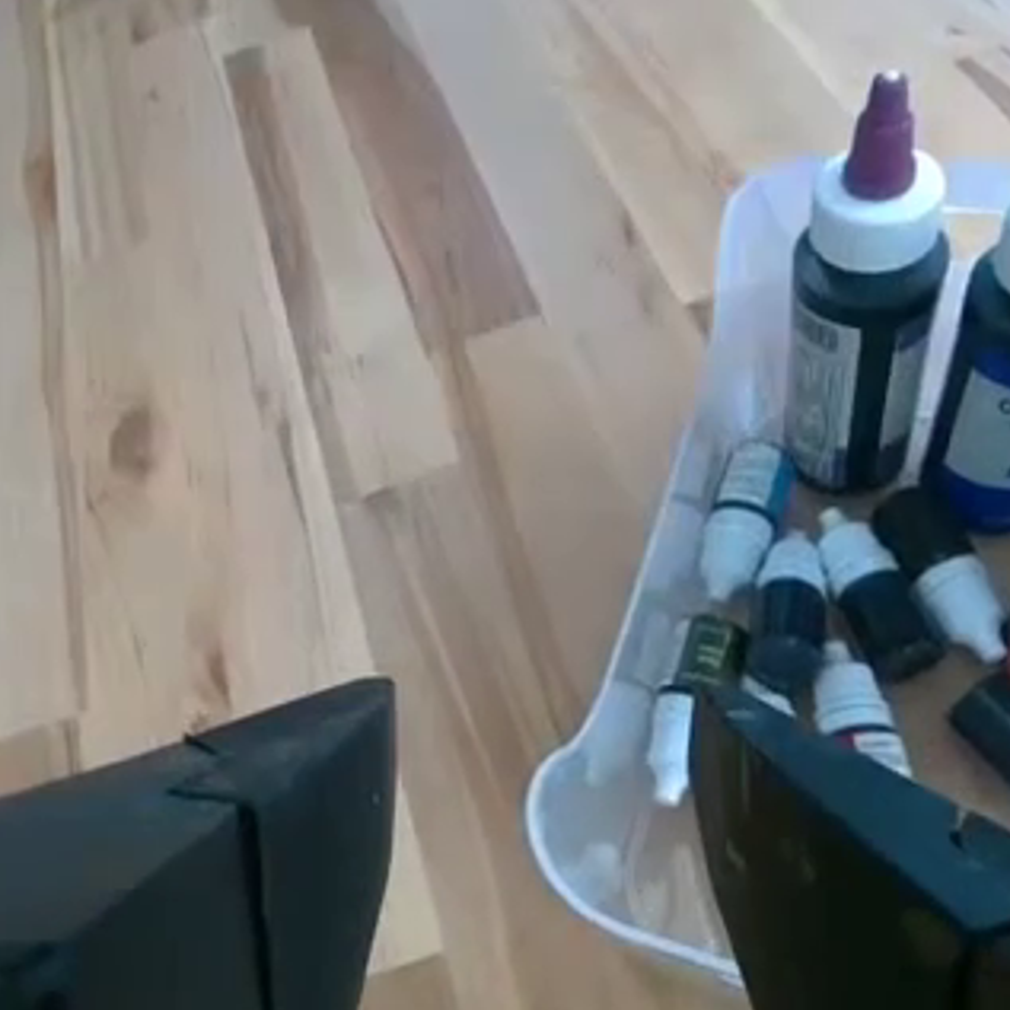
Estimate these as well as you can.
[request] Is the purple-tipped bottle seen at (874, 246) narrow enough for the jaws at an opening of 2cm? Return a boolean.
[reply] False
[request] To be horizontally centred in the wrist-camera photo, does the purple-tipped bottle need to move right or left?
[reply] Left
